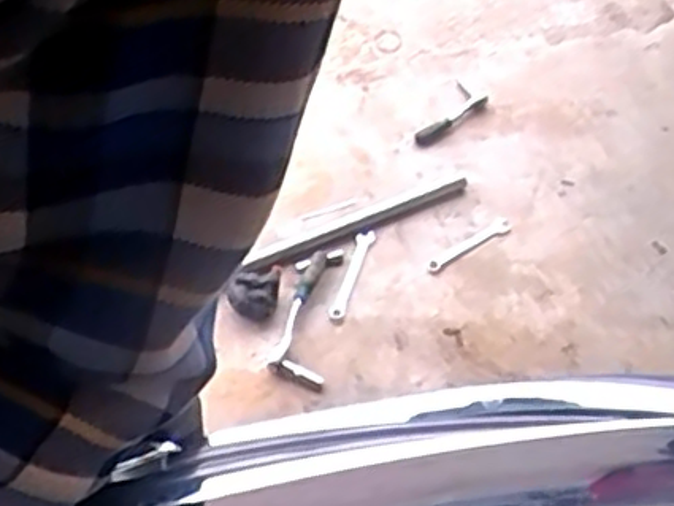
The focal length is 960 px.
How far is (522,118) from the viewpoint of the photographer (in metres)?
1.607

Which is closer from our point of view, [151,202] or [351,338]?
[151,202]

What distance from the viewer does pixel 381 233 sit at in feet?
4.918

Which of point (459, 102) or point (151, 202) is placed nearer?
point (151, 202)

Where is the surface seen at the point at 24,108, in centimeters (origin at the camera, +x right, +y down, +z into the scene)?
(-7.4, -3.4, 22.8)

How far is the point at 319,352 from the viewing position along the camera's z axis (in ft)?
4.649

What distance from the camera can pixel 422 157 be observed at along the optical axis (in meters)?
1.578

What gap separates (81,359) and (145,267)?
3.2 centimetres

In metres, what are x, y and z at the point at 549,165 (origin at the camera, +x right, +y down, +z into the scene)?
(0.347, -0.142, 1.560)

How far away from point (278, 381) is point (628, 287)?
1.819 feet

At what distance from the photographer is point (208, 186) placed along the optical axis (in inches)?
10.28

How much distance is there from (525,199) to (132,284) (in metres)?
1.313

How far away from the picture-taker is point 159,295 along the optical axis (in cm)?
27.2

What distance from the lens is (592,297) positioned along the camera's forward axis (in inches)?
57.42

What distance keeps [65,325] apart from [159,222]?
4.0 cm

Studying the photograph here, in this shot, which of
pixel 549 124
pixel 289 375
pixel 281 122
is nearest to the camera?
pixel 281 122

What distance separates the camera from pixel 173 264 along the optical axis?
0.888ft

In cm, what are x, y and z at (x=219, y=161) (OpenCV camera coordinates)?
(-3.1, -2.5, 25.7)

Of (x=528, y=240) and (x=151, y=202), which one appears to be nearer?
(x=151, y=202)

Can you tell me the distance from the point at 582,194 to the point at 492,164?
0.156 m

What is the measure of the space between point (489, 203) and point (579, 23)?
0.455m

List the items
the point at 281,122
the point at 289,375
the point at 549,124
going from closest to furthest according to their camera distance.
1. the point at 281,122
2. the point at 289,375
3. the point at 549,124

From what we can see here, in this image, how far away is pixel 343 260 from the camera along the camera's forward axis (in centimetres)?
149.8
